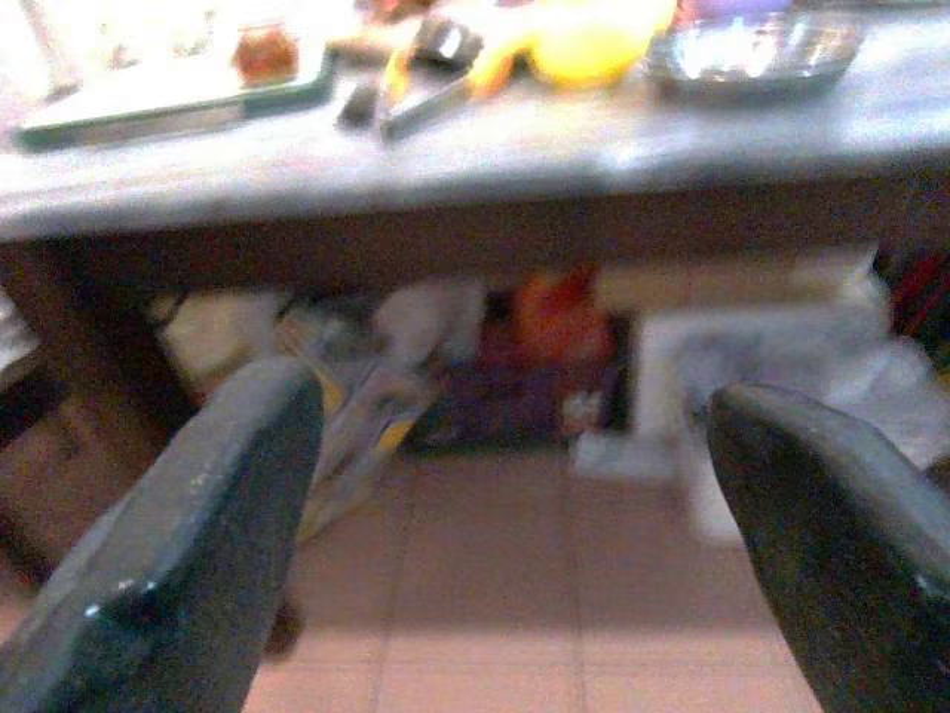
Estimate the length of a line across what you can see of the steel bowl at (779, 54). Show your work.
Real size ≈ 14.4 cm
Endpoints: (645, 62), (857, 50)
Apparent size = √((857 - 645)² + (62 - 50)²) = 212 px
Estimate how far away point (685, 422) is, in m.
0.867
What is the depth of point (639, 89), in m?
0.470
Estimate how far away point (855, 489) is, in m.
0.066
